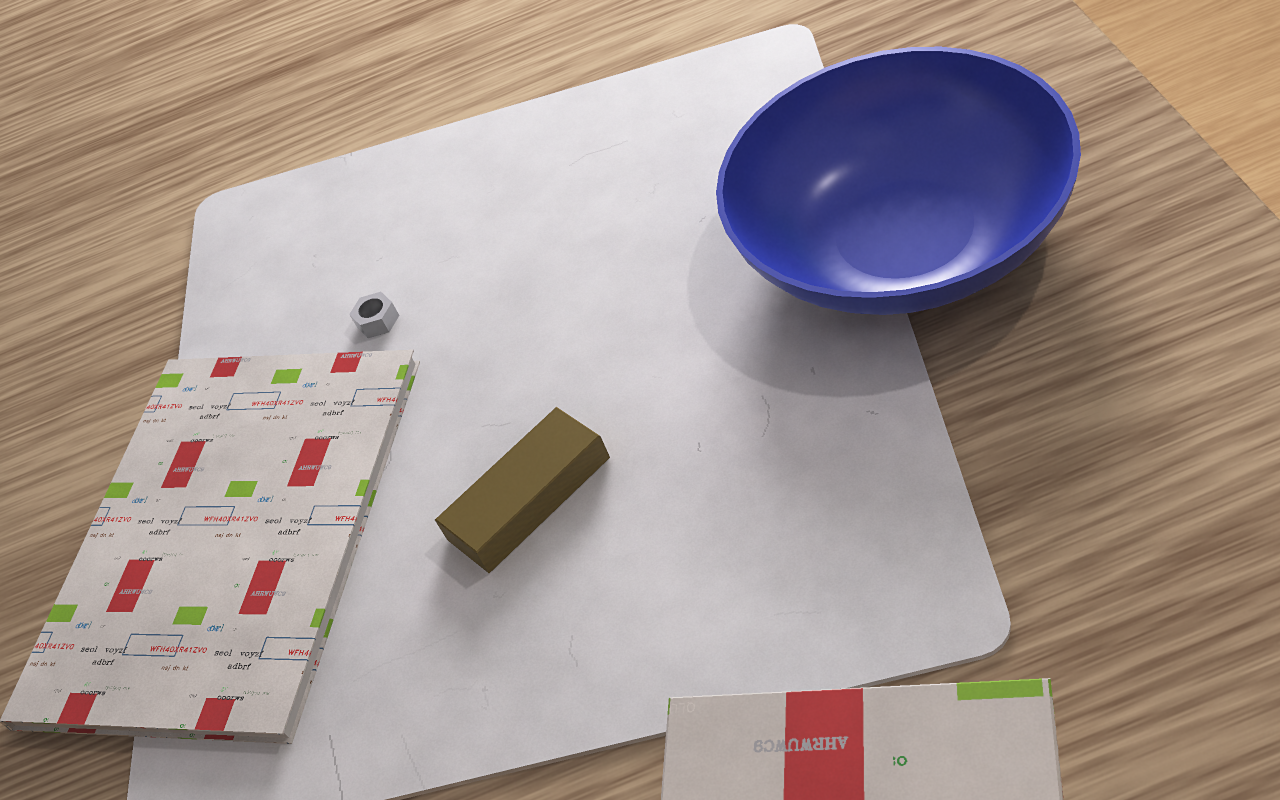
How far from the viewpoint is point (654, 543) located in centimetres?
61.5

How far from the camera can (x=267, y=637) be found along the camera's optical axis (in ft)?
2.05

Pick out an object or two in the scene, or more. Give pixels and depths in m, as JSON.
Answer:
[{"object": "block", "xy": [522, 489], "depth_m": 0.629}, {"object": "bowl", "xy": [899, 179], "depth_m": 0.706}]

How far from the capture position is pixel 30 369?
79.4cm

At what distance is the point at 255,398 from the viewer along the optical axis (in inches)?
28.24

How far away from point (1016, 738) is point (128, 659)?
1.249 ft

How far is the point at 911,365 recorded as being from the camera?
0.64m

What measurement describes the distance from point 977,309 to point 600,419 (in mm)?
171

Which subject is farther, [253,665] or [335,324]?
[335,324]

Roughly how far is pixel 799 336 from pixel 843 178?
0.309 ft

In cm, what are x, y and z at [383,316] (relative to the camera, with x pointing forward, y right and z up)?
(72.9, -12.4, 4.0)

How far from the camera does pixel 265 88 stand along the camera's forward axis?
2.970 feet

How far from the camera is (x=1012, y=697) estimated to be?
44.6 cm

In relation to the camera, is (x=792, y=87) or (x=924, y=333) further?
(x=792, y=87)

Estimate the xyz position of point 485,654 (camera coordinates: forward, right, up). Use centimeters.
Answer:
(60.2, -6.2, -10.2)

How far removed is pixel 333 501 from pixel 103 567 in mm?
110

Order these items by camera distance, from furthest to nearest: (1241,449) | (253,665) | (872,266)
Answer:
(872,266) > (253,665) > (1241,449)

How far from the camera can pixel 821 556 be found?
59.0 cm
